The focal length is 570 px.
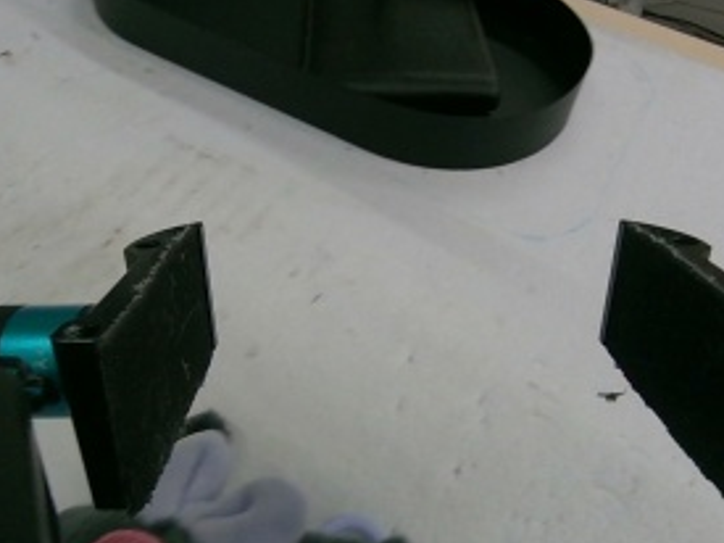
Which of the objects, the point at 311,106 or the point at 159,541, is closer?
the point at 159,541

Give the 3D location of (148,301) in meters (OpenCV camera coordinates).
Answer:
(-0.032, 0.005, 0.085)

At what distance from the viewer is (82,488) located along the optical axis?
16.7 centimetres

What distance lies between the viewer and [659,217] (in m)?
0.260

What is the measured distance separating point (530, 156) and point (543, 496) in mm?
164

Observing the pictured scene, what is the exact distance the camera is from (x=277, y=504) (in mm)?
168

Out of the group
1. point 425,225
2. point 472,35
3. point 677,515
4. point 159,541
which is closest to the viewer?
point 159,541

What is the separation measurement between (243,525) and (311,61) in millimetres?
228

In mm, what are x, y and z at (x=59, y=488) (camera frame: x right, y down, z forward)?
(-89, 64, 166)

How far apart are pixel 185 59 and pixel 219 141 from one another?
2.38 inches

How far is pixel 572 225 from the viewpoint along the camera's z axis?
0.252m

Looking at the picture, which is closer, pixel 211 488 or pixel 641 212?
pixel 211 488

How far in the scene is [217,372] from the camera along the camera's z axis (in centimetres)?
19.4

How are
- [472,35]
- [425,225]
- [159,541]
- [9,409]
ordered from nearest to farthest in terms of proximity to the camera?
[9,409] → [159,541] → [425,225] → [472,35]

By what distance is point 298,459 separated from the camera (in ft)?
0.583

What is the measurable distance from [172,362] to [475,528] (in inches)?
4.67

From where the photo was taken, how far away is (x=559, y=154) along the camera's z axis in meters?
0.283

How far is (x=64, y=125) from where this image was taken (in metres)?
0.267

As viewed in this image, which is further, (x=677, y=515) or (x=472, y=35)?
(x=472, y=35)

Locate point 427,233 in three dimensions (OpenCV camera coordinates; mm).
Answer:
(28, -16, 242)

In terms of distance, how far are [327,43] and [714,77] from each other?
0.231m

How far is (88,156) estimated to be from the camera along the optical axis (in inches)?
10.03

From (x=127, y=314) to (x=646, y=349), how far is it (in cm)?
8.4
